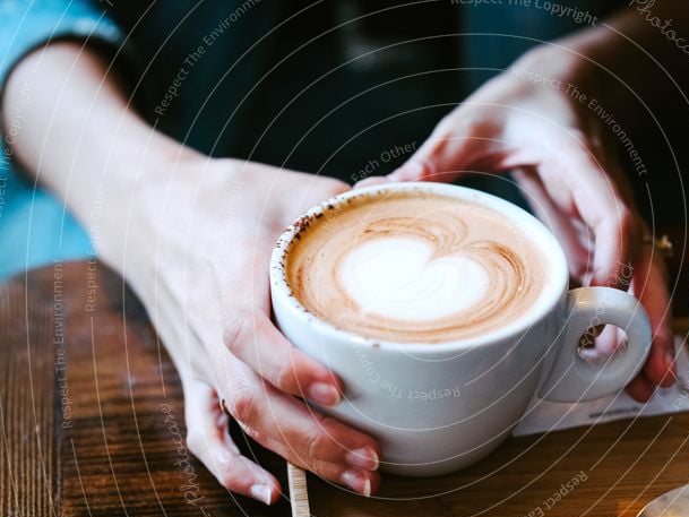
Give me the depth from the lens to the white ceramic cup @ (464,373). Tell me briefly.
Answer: It's roughly 48.7cm from the lens.
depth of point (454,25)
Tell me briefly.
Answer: Looks like 72.1cm.
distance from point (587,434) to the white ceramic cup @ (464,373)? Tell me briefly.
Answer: Looks like 8.2cm.
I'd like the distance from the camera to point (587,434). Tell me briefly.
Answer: Maybe 55.1cm.
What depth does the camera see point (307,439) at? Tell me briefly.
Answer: Approximately 51.9cm.
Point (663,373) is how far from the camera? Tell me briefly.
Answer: Estimated at 56.8cm.
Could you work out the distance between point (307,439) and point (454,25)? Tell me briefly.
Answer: Best guess: 27.2cm.
